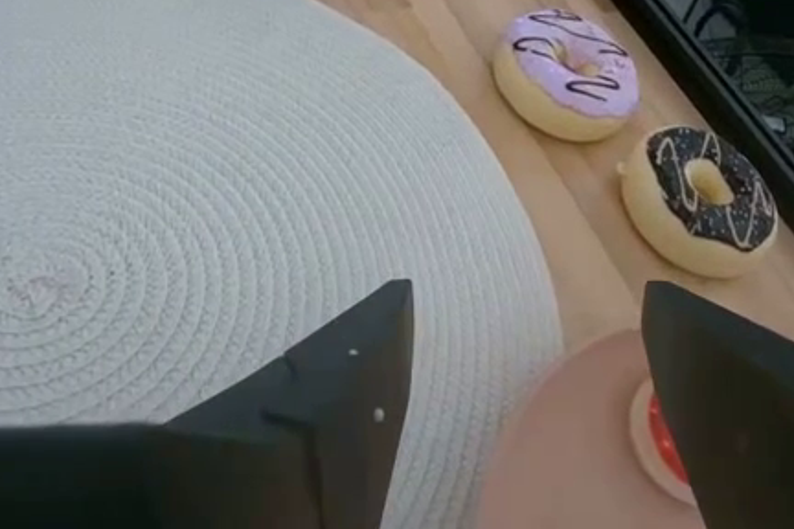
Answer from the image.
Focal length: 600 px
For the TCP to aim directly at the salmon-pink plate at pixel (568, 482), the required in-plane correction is 0.8 inches to the right and 4.3 inches down.
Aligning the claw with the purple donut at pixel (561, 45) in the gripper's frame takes 1.2 inches to the right and 1.0 inches up.
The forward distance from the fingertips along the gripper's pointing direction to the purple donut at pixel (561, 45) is 9.2 inches.
